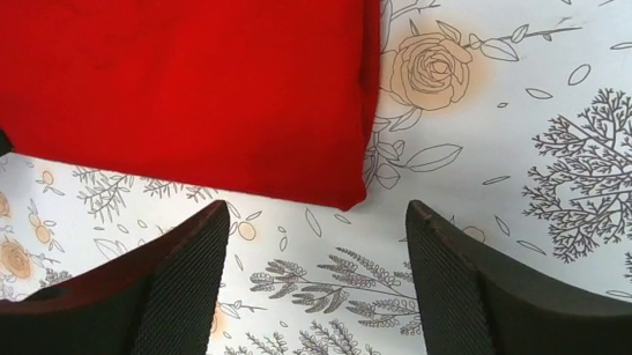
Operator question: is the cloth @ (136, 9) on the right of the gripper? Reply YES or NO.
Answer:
NO
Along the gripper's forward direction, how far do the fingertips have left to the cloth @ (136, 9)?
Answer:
8.0 cm
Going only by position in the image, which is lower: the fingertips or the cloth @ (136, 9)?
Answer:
the fingertips
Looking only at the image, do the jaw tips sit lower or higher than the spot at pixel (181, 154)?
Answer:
lower
